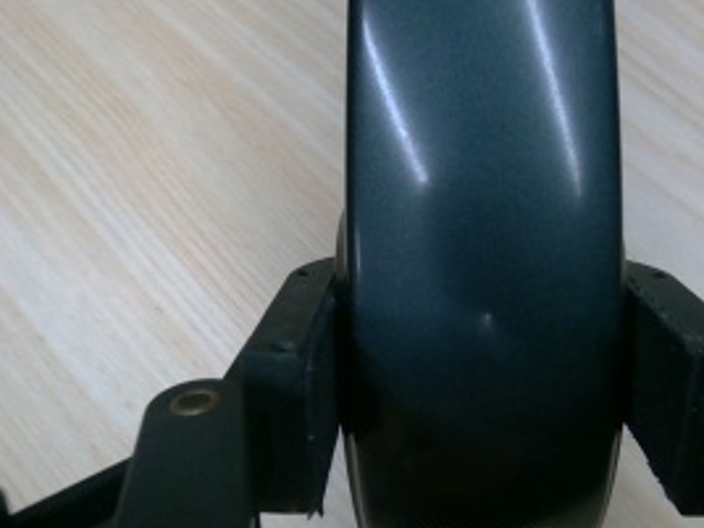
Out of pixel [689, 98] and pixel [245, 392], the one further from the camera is pixel [689, 98].
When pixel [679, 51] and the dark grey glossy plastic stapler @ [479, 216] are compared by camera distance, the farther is pixel [679, 51].
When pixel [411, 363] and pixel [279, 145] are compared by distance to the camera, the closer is pixel [411, 363].
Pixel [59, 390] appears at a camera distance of 152 mm.
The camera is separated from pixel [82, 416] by 150 mm.
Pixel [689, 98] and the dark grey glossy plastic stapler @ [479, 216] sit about 103 mm from each other.
